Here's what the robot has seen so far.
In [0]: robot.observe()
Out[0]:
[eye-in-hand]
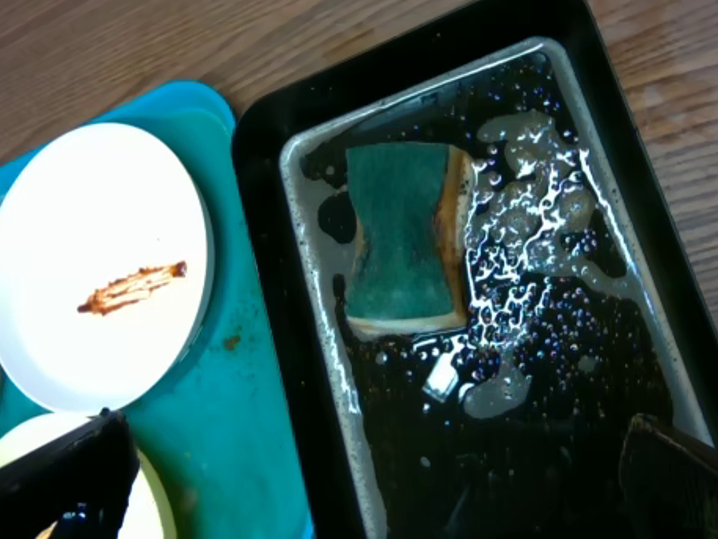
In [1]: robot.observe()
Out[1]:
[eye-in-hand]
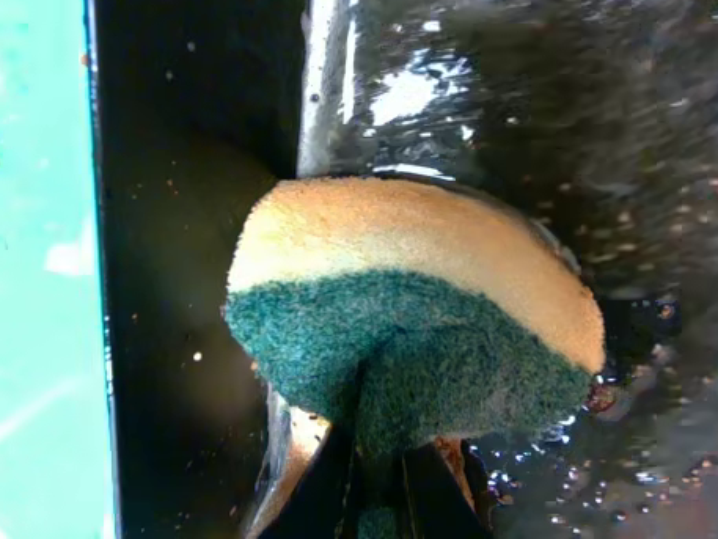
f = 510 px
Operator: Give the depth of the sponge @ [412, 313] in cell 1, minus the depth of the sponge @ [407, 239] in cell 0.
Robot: -16.9 centimeters.
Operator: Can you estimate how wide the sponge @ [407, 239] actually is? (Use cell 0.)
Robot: About 5.5 centimeters.
